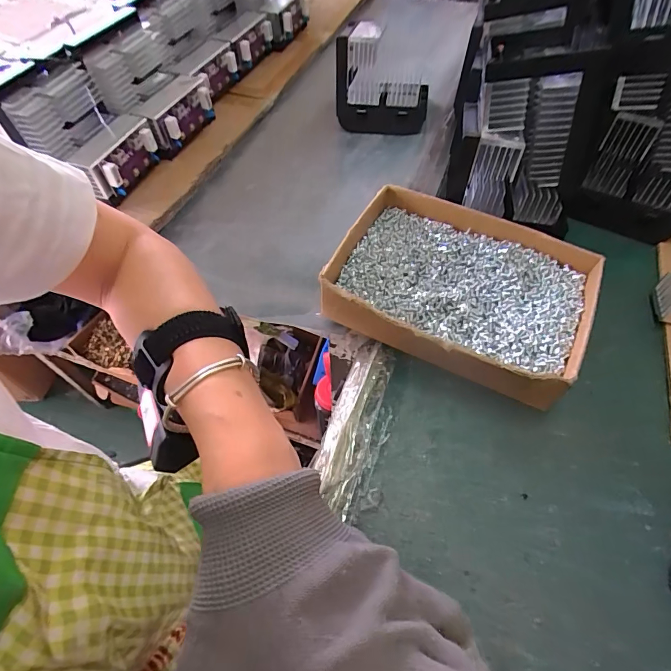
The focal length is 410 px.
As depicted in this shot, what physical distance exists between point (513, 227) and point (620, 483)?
224 millimetres

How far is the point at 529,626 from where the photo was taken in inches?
9.66

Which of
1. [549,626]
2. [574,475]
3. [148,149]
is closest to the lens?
[549,626]

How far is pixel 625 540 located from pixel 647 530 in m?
0.019

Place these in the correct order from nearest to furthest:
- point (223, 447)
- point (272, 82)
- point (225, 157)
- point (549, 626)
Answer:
point (223, 447) → point (549, 626) → point (225, 157) → point (272, 82)

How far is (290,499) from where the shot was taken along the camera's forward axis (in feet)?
0.563

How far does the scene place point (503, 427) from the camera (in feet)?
1.024

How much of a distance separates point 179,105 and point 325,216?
22.8cm

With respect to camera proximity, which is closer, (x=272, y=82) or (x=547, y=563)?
(x=547, y=563)

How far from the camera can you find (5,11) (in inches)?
32.56

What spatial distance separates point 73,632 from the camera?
0.153m

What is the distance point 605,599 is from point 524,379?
0.141 meters

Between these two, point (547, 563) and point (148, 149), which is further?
point (148, 149)

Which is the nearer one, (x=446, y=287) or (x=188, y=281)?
(x=188, y=281)

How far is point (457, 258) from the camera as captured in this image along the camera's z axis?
37.6cm

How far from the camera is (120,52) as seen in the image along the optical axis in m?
0.475

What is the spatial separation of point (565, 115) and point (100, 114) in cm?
51.1

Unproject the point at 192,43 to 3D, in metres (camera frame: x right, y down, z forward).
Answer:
(-0.219, -0.447, 0.621)

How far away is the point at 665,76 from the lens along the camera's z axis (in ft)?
1.110

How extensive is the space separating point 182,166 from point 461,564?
523 millimetres

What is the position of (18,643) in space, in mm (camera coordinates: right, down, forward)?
(-109, 106, 139)

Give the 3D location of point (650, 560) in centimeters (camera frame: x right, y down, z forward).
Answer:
(20.4, 14.5, 26.2)

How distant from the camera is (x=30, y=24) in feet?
2.671
